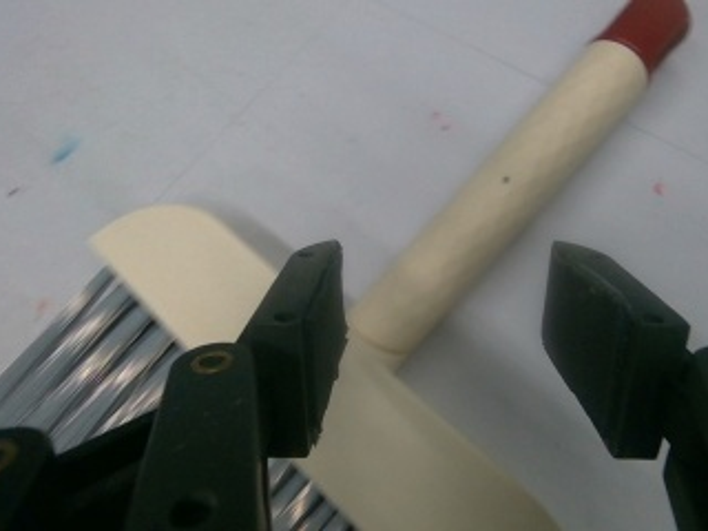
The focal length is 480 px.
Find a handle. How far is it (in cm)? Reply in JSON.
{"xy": [591, 98], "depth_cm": 15.4}
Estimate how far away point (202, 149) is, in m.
0.172
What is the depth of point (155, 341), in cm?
14.9
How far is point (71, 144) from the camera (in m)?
0.178
